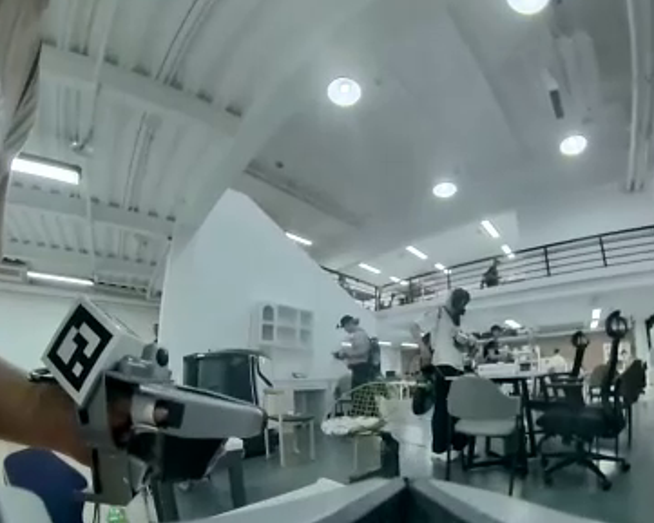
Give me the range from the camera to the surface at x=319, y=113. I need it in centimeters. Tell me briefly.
555 cm or so.
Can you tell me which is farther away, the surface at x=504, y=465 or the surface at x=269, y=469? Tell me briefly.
That would be the surface at x=269, y=469.
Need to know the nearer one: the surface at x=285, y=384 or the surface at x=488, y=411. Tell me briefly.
The surface at x=488, y=411, by the look of it.
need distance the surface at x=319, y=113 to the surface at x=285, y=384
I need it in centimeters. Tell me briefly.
It's about 500 cm.
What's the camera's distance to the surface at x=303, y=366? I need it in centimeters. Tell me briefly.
Estimated at 440 cm.
